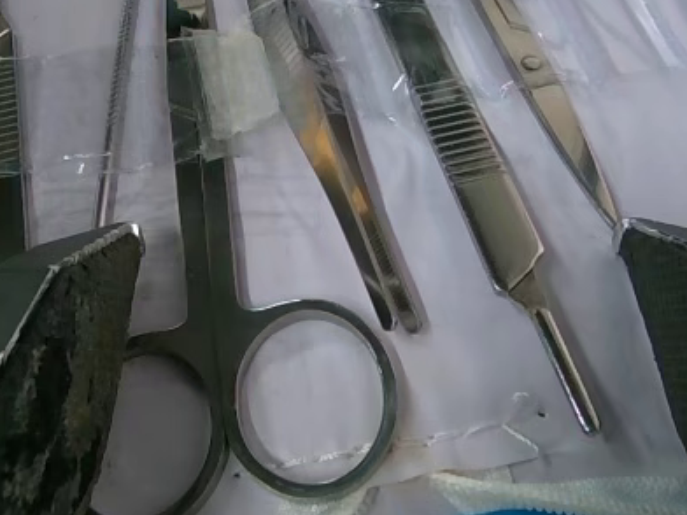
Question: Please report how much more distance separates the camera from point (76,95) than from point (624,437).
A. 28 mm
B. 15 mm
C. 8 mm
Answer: A.

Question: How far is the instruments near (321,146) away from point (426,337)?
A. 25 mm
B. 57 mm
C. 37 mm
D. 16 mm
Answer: C.

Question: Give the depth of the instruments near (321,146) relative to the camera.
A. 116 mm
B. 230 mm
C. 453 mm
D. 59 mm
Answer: A.

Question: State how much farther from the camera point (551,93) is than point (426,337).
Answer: 21 mm.

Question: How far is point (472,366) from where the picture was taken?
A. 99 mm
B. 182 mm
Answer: A.

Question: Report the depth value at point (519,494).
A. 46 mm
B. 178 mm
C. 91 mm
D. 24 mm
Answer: C.

